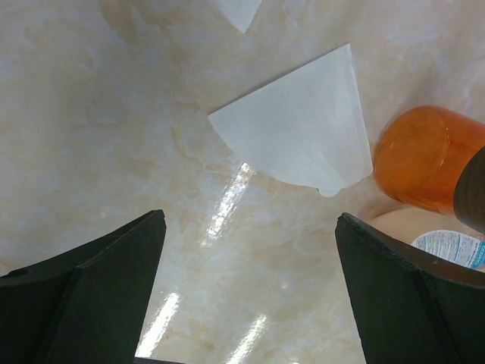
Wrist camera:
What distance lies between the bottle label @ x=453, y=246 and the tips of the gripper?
22.4 cm
